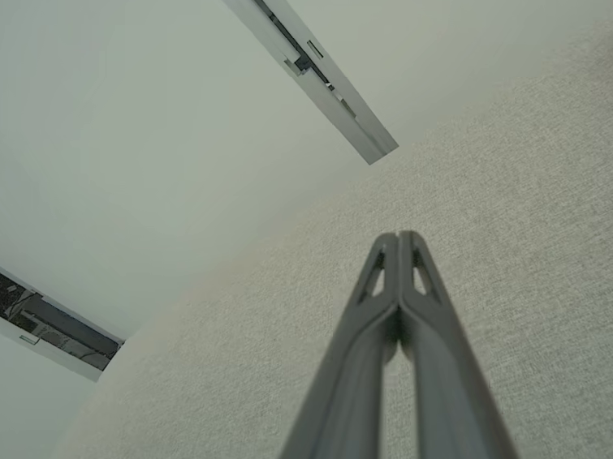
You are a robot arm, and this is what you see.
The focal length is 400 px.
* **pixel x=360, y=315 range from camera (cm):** 8
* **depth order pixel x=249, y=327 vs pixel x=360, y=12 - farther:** pixel x=360, y=12
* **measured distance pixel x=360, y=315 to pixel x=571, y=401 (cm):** 14
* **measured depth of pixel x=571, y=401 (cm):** 16
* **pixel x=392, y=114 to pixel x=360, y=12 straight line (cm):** 19
